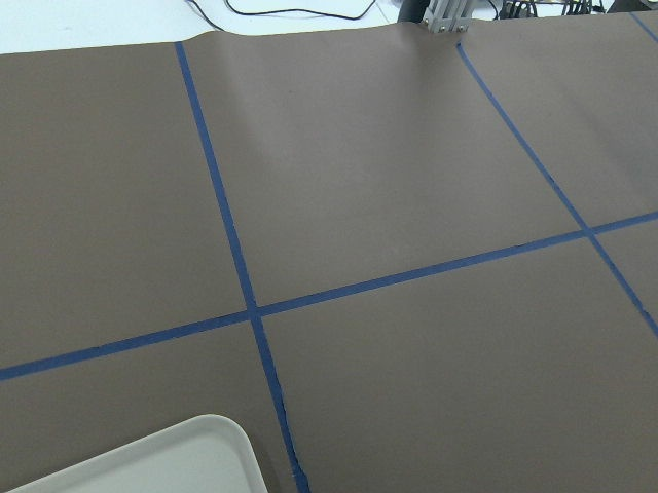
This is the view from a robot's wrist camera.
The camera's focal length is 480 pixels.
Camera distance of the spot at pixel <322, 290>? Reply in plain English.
The camera sees the spot at pixel <322, 290> at a depth of 46.5 cm.
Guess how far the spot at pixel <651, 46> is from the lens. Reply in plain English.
In camera coordinates, the spot at pixel <651, 46> has a depth of 81.0 cm.
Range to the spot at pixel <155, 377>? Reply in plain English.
The spot at pixel <155, 377> is at a depth of 39.7 cm.
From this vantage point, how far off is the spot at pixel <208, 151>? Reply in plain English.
From the lens, the spot at pixel <208, 151> is about 53.5 cm away.
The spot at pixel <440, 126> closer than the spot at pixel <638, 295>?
nope
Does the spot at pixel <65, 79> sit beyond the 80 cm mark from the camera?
nope
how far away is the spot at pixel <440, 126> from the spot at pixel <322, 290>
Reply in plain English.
The segment joining the spot at pixel <322, 290> and the spot at pixel <440, 126> has a length of 29.1 cm.
